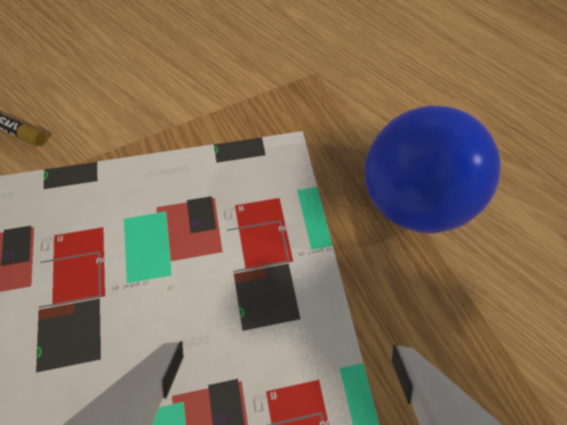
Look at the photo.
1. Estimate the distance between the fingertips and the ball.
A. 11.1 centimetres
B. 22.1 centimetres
A
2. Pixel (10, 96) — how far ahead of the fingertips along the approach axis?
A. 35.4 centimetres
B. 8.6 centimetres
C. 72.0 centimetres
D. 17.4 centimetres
D
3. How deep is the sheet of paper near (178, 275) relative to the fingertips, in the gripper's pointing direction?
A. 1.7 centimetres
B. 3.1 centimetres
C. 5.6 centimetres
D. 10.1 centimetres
D
